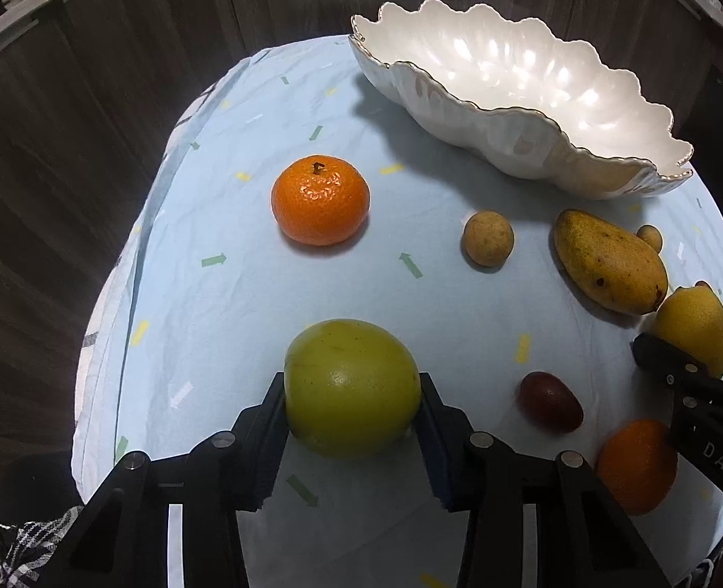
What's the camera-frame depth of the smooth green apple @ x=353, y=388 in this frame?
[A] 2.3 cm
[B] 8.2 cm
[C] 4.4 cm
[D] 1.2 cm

[B] 8.2 cm

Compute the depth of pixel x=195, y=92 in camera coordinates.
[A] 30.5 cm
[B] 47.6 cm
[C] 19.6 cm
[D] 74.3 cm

[B] 47.6 cm

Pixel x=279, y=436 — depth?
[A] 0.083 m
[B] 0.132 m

[A] 0.083 m

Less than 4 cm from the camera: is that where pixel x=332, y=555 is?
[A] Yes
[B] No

[B] No

